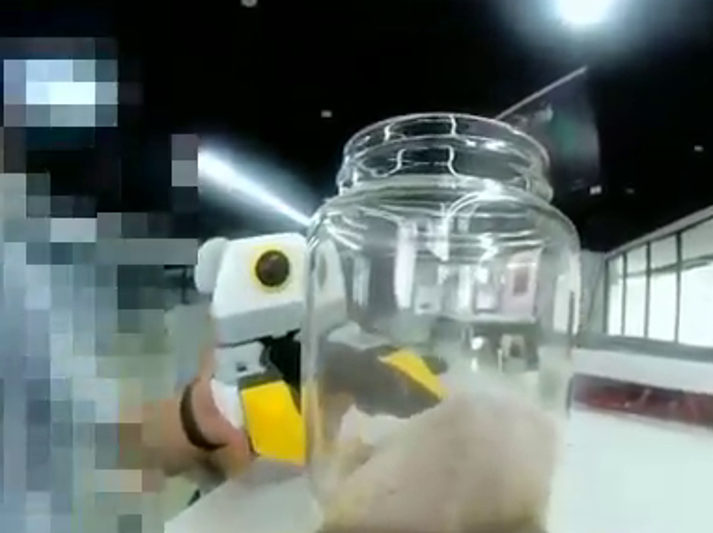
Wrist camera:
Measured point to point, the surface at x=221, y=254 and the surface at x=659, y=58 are 2.84 meters apart.
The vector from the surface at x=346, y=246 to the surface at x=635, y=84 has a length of 3.09 meters.
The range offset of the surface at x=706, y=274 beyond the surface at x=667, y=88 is 1.31 meters.
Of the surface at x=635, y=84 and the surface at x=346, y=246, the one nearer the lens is the surface at x=346, y=246.
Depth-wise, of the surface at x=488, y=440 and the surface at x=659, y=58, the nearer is the surface at x=488, y=440.
